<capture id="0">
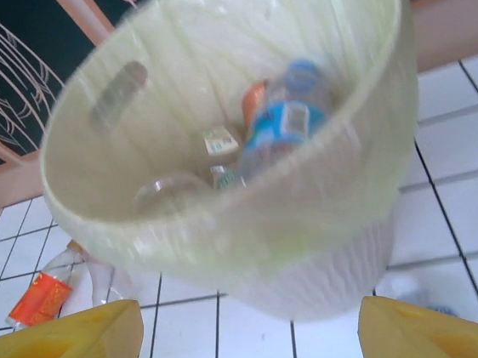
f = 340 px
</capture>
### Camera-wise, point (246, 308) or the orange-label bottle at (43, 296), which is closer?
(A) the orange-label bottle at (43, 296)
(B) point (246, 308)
B

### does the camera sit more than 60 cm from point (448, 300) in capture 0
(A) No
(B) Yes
A

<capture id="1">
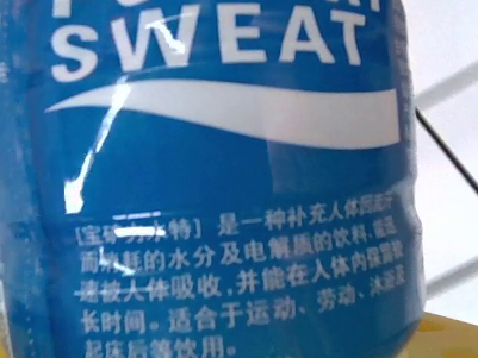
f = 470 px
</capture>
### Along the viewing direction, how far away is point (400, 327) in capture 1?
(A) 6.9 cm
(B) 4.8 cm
A

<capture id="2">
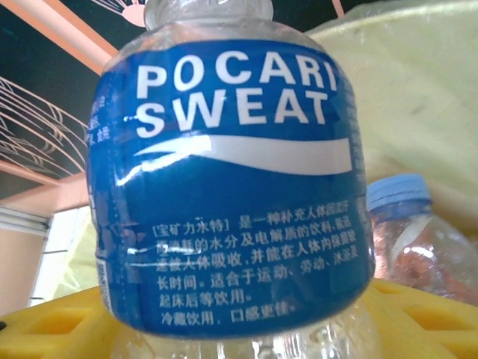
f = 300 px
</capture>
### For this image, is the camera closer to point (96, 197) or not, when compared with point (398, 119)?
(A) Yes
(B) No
A

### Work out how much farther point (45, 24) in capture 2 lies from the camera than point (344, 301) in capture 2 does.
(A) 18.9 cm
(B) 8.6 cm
A

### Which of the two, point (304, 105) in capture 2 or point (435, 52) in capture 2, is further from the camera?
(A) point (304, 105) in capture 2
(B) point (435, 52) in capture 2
B

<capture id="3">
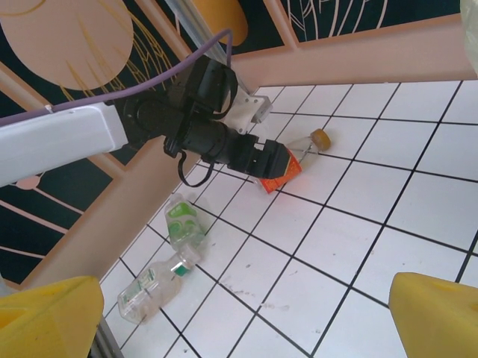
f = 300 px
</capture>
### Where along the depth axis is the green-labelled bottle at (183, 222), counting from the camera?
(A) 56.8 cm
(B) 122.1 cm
A

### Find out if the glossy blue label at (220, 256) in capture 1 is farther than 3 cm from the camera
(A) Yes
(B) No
A

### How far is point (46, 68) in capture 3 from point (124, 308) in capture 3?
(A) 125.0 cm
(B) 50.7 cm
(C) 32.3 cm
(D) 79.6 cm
B

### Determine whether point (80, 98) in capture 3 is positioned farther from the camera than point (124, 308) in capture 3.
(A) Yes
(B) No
A

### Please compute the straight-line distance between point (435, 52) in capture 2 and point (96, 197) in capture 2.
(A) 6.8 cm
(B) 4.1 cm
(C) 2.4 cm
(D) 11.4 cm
D

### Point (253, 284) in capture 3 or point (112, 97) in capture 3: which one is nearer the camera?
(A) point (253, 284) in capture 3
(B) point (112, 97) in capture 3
B

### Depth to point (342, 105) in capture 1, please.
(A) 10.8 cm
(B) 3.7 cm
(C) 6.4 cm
C

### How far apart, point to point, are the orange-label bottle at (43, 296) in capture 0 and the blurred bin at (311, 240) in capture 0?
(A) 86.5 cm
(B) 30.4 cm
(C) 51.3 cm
C

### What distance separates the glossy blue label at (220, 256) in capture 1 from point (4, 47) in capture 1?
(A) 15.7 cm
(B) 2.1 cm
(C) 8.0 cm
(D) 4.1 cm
D

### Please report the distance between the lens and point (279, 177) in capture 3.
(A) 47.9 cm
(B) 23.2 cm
A

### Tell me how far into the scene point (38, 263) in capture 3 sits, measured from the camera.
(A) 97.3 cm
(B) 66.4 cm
B

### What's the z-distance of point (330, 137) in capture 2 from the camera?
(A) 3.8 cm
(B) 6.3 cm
B

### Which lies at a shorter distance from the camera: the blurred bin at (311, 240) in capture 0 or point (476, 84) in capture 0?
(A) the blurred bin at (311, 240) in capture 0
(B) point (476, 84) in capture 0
A

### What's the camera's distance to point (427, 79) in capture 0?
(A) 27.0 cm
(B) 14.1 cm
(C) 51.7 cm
C

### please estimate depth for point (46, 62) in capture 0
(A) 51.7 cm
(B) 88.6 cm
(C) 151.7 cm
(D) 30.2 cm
A

